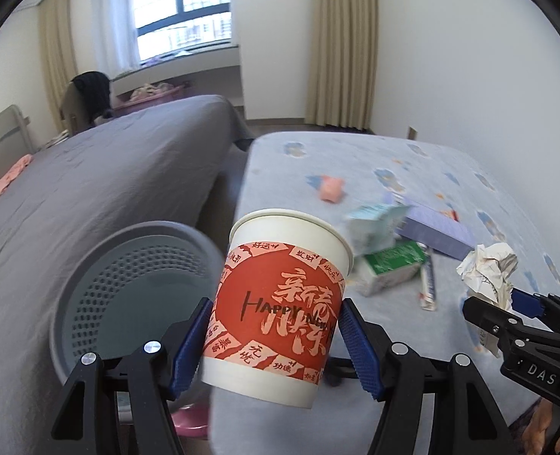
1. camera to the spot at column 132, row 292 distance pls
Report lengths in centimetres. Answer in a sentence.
From where the picture was taken, the spot at column 132, row 292 is about 33.4 centimeters away.
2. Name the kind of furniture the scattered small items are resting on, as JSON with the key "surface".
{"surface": "table"}
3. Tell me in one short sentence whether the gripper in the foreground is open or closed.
The gripper is open.
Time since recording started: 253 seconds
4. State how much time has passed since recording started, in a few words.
253 seconds
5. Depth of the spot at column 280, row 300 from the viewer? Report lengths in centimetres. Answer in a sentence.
The camera sees the spot at column 280, row 300 at a depth of 8.4 centimeters.
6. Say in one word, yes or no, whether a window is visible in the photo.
Yes
